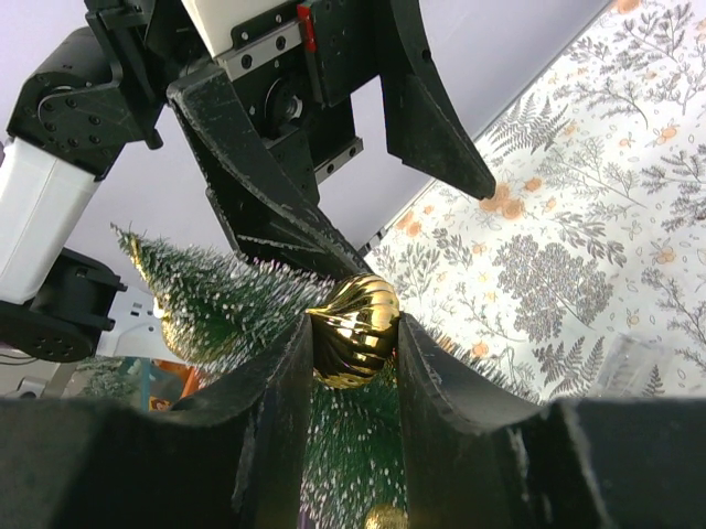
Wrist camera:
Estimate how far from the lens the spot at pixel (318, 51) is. approx. 206 mm
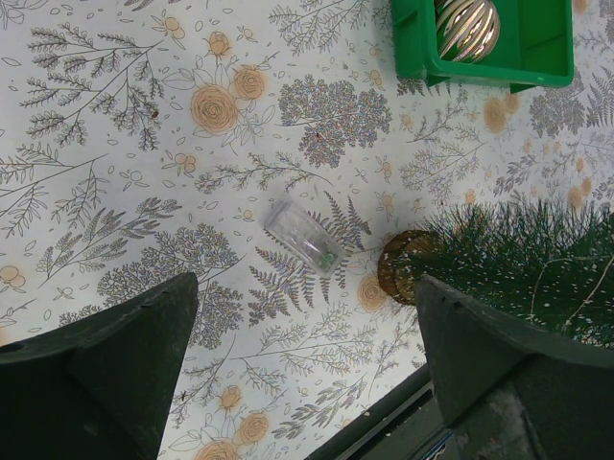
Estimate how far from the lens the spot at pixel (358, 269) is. approx. 386 mm
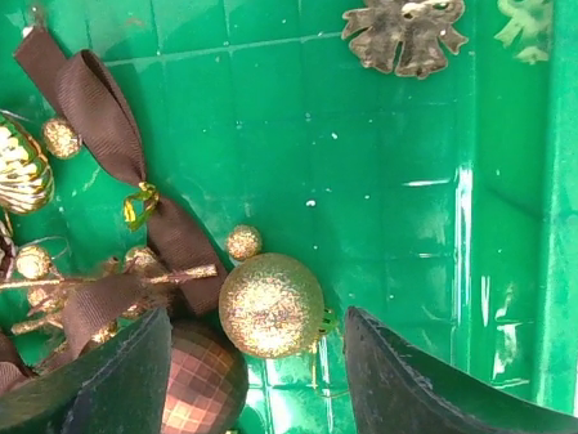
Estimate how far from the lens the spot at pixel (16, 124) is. approx. 178 mm
